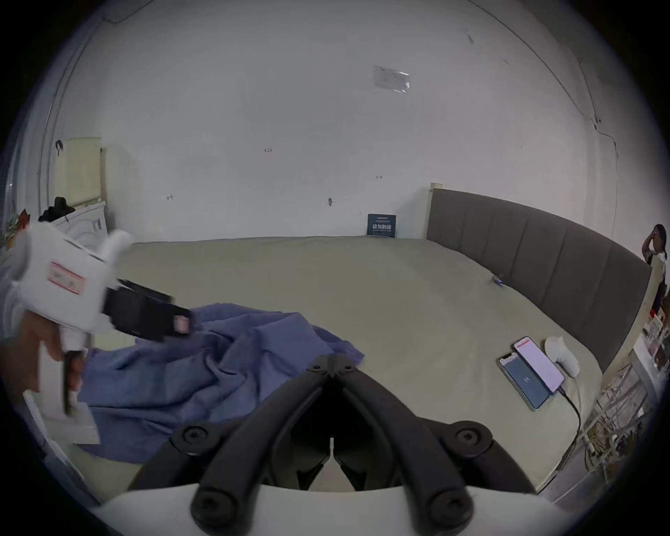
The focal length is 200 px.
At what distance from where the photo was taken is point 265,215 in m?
1.017

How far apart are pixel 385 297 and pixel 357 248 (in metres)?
0.403

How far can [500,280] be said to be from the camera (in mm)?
522

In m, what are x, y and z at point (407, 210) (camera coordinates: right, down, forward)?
(0.436, -0.350, 1.120)

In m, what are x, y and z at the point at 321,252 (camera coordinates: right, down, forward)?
(-0.054, -0.065, 0.803)

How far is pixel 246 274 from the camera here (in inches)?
22.95

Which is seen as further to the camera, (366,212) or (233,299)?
(366,212)

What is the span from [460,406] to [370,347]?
0.630ft

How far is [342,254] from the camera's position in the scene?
0.783m

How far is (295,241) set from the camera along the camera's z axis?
3.077ft

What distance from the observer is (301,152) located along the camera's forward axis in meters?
0.911

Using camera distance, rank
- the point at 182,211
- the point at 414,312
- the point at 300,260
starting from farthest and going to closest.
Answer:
the point at 182,211
the point at 300,260
the point at 414,312

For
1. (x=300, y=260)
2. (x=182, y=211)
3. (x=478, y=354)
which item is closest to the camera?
(x=478, y=354)

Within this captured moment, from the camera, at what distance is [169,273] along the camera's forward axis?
551mm

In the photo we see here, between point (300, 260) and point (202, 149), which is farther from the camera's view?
point (202, 149)

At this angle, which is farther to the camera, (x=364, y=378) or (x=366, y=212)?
(x=366, y=212)

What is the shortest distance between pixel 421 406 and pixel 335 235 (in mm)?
988

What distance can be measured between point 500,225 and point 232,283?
3.037ft

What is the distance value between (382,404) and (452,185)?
1.404 metres

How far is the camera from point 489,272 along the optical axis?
0.582 metres

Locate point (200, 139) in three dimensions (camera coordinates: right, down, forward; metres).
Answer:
(-0.740, -0.707, 0.772)

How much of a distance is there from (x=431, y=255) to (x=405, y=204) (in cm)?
46.0

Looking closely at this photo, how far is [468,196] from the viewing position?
28.32 inches
